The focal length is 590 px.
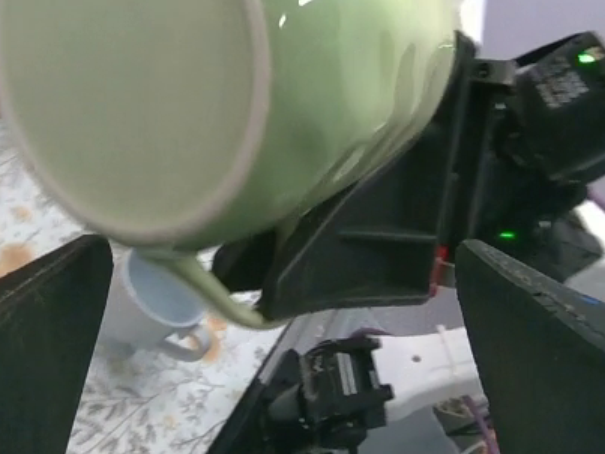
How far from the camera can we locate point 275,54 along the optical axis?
90mm

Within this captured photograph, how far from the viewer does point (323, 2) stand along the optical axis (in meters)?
0.093

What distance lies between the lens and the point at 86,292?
0.133 meters

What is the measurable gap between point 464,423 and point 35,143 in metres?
0.866

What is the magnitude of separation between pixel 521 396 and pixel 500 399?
0.012m

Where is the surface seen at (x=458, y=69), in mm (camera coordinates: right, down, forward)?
(56, -56, 208)

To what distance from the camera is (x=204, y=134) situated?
99 millimetres

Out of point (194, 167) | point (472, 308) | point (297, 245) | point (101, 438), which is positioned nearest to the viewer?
point (194, 167)

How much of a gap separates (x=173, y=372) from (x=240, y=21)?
1.707 ft

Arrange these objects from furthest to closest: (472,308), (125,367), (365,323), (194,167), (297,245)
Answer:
1. (365,323)
2. (125,367)
3. (297,245)
4. (472,308)
5. (194,167)

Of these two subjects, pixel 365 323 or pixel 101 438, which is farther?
pixel 365 323

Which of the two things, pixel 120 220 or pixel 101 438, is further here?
pixel 101 438

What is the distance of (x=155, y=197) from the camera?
109 mm

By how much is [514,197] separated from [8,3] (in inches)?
10.51

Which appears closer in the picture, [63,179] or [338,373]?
[63,179]

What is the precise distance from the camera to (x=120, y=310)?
1.555 ft

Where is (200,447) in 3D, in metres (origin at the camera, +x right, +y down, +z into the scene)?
(-0.093, 0.199, 0.548)

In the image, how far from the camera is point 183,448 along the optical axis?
0.535 m

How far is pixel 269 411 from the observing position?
1.948 feet

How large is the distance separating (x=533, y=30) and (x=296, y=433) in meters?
0.491

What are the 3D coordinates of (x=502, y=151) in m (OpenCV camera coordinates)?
(0.097, -0.037, 0.285)

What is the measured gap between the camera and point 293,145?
3.95 inches

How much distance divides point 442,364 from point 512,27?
0.376m
